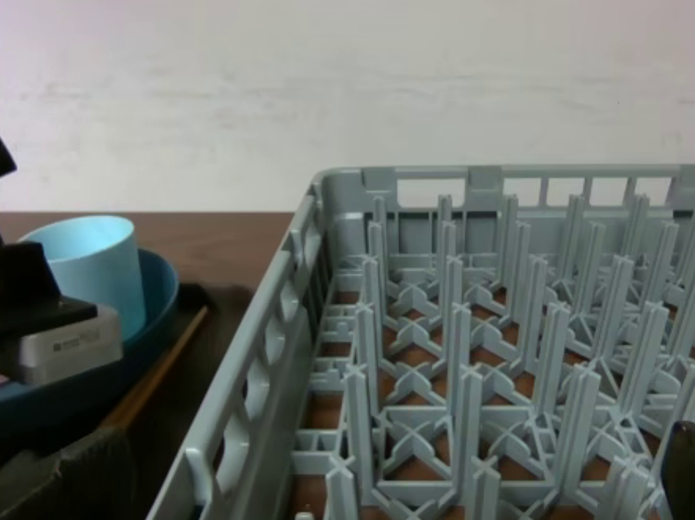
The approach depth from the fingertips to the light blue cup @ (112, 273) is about 9.9 inches.
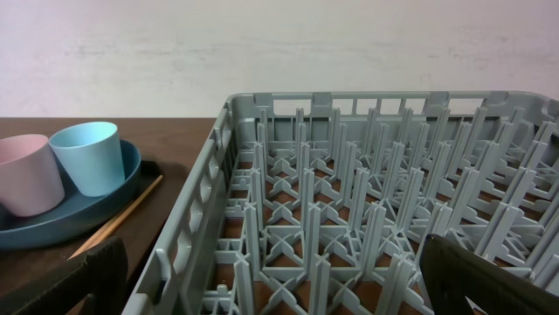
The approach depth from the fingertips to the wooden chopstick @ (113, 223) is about 7.7 inches.
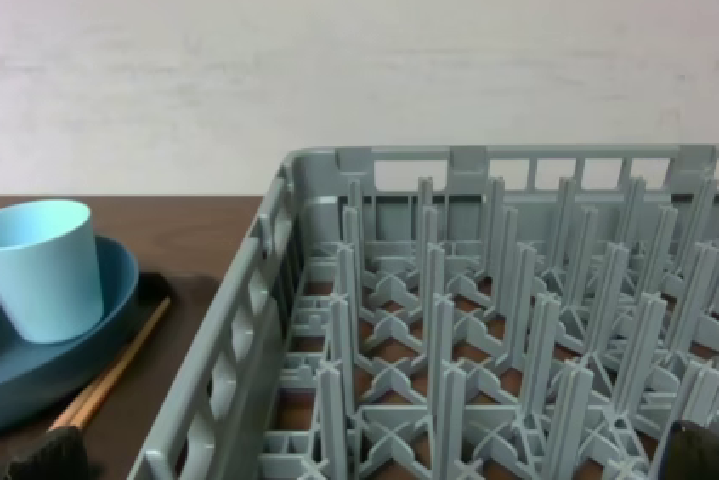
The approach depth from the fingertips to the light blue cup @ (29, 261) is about 9.2 inches.
